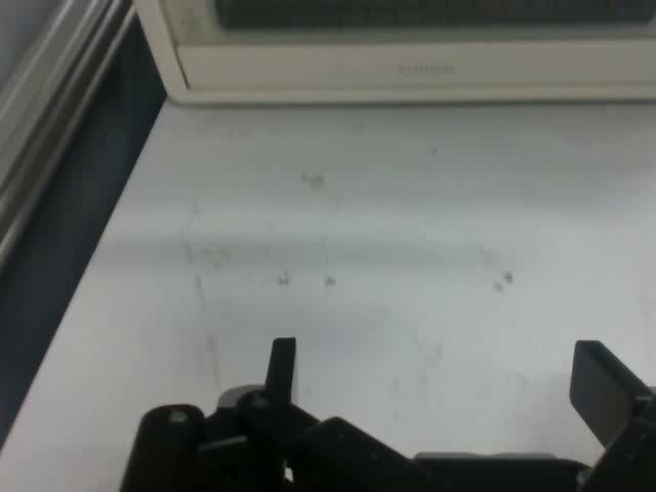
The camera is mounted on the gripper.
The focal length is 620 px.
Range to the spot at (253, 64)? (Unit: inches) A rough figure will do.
Somewhere near 18 inches.
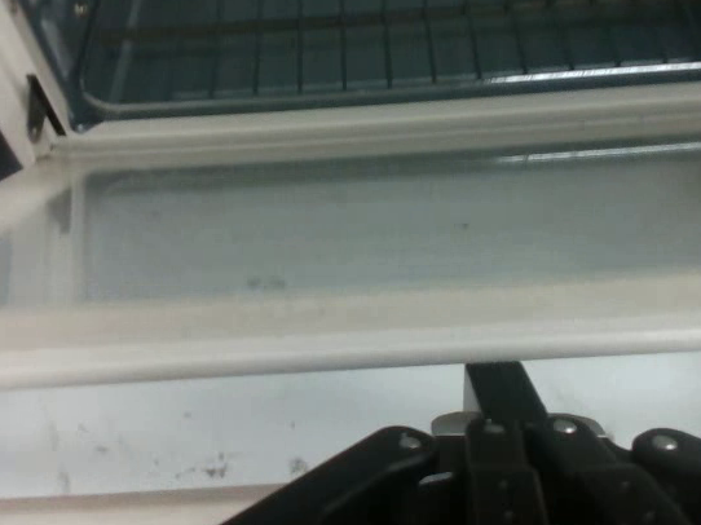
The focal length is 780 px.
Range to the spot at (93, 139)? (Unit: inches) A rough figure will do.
Somewhere near 15 inches.
